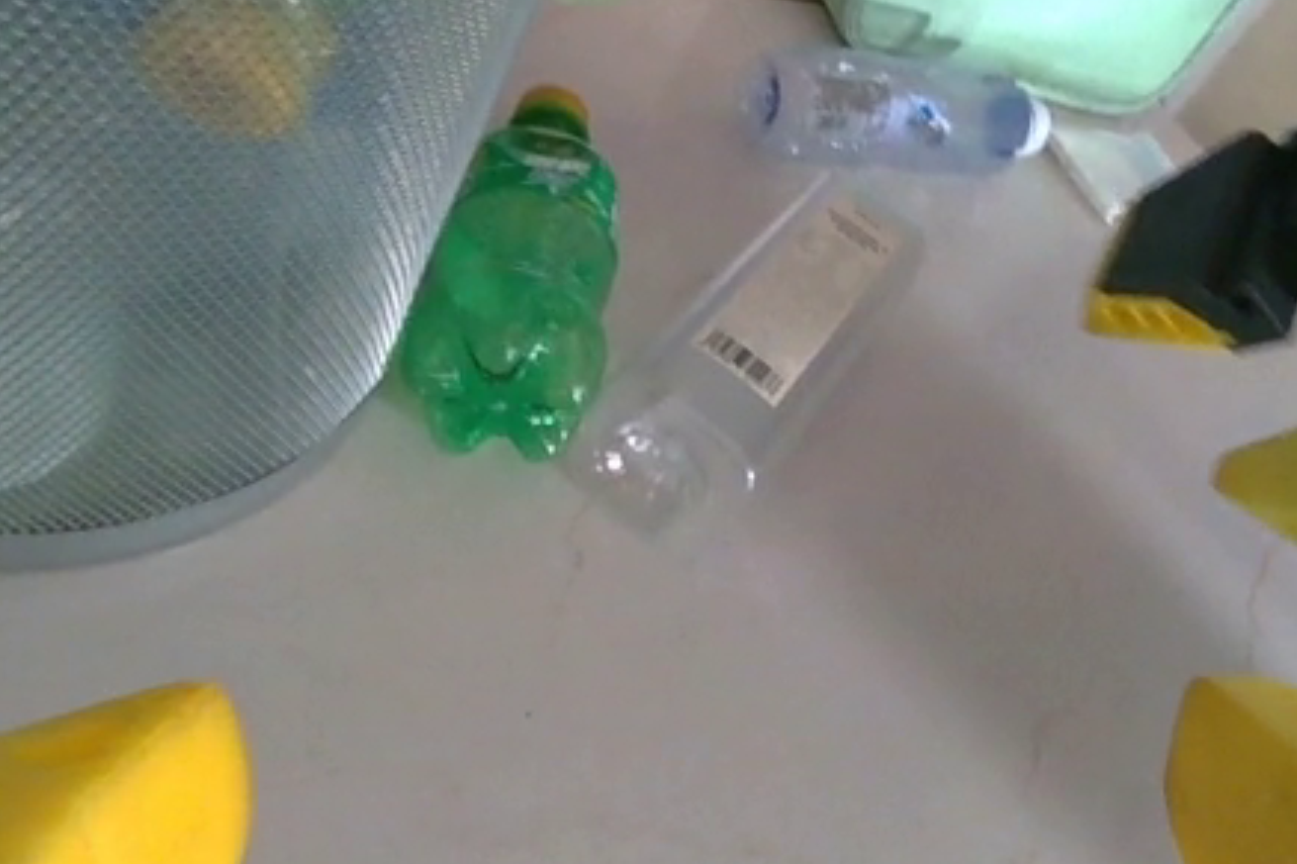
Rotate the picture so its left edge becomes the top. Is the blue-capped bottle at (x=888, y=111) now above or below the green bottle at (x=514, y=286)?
below
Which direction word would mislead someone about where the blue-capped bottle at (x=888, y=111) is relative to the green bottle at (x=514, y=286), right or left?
left
